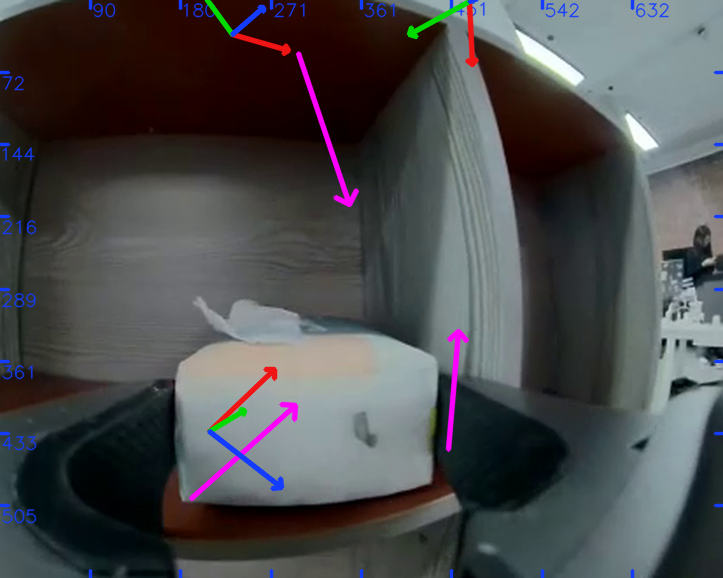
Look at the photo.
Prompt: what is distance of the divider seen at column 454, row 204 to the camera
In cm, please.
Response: About 11.2 cm.

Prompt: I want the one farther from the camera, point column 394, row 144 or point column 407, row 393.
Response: point column 394, row 144

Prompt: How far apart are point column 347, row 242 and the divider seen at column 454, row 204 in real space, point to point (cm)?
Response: Around 11.1 cm, point to point.

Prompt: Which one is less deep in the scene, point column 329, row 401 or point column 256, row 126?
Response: Closer: point column 329, row 401

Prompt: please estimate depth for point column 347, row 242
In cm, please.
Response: About 21.0 cm.

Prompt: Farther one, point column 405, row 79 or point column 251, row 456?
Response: It's point column 405, row 79.

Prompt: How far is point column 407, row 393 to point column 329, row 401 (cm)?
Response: The distance is about 2.4 cm.

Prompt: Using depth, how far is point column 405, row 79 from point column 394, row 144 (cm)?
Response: Roughly 4.1 cm in a straight line.

